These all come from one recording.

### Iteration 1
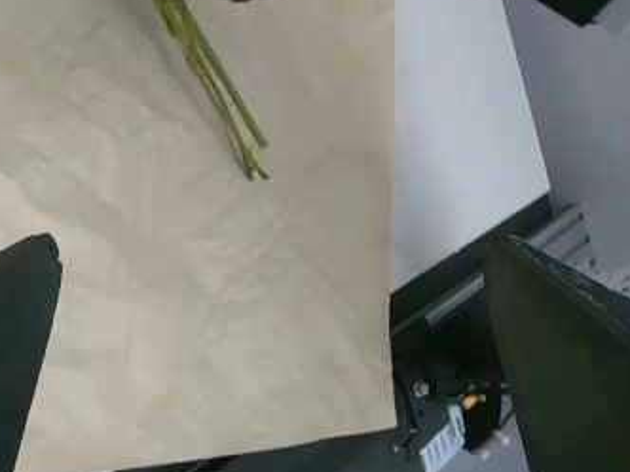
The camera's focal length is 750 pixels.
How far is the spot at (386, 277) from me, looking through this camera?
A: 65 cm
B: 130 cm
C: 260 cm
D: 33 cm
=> A
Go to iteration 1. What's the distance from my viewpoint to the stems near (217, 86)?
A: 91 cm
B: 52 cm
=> B

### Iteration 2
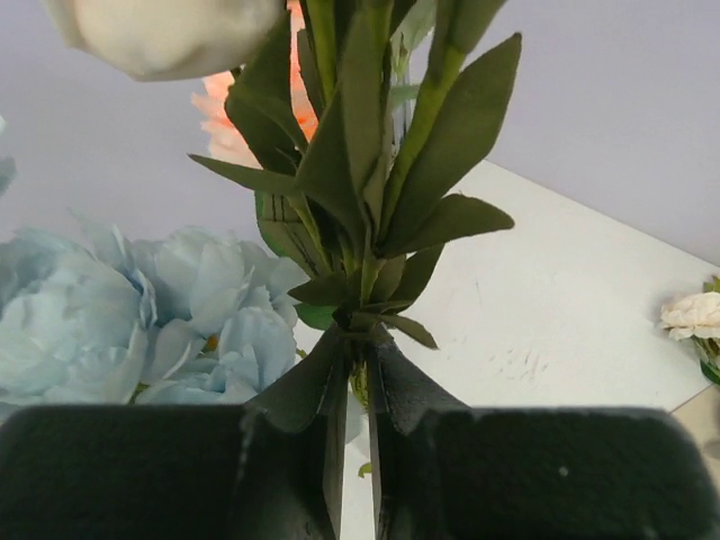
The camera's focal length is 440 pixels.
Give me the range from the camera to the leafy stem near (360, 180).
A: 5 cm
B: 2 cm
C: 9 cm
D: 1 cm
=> C

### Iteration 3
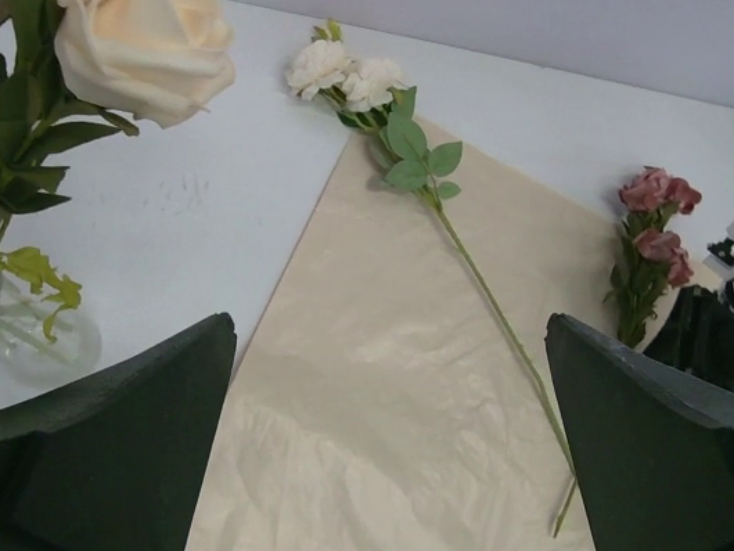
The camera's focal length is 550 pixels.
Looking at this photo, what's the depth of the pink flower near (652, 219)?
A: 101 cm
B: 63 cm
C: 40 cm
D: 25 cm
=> B
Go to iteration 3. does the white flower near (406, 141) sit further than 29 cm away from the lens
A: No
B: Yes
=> B

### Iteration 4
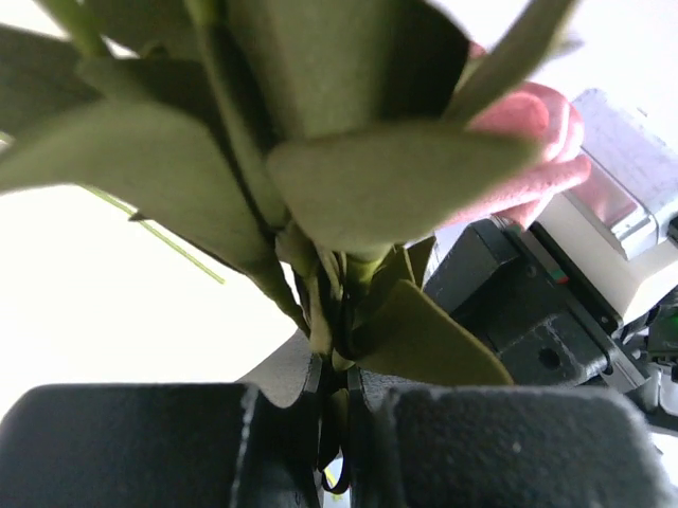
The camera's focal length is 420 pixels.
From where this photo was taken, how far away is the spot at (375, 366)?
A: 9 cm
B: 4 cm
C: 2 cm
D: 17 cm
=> A

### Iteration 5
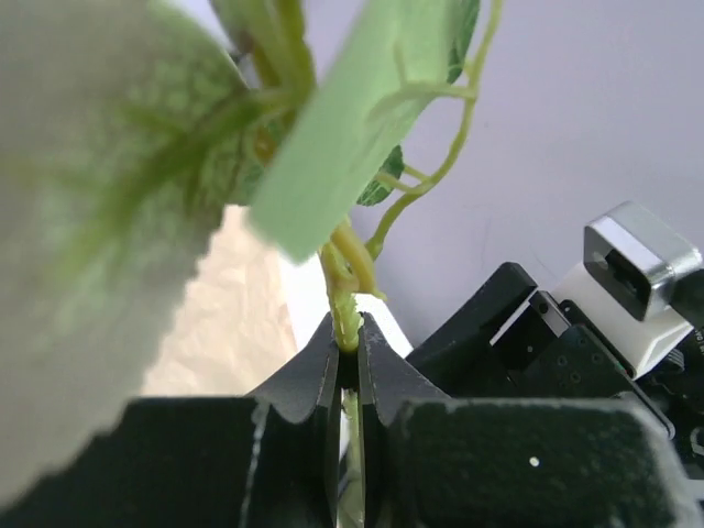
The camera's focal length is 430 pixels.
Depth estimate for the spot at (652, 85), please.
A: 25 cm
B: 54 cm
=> B
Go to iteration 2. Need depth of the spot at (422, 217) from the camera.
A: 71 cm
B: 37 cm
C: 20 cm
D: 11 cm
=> D
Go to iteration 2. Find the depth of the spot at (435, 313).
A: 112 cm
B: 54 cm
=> B
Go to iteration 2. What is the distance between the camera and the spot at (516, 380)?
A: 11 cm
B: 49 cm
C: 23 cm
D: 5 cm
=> B
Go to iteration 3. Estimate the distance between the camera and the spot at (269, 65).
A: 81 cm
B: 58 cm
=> B
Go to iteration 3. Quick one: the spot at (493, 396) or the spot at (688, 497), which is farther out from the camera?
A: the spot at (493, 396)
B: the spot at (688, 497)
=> A
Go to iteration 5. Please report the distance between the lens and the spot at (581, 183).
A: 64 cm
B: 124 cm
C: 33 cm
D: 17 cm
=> A
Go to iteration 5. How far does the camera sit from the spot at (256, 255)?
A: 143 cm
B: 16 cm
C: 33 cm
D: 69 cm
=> D
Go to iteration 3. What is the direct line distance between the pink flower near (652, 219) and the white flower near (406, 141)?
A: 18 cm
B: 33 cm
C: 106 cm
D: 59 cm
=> B
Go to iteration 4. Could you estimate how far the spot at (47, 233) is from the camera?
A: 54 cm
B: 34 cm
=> B
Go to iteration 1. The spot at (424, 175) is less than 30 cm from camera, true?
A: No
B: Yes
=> A
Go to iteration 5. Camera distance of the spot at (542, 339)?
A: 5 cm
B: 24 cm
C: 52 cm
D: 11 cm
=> B
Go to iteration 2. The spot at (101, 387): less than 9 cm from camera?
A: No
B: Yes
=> A
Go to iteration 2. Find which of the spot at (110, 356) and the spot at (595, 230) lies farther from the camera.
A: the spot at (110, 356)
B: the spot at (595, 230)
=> B
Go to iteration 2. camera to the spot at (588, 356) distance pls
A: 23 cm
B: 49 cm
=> B
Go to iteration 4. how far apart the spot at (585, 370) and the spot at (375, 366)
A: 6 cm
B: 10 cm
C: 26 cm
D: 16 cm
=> B
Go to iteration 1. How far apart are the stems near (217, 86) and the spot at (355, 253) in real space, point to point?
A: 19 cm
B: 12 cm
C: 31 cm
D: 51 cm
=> A
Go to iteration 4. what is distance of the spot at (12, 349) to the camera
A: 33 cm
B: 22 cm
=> A
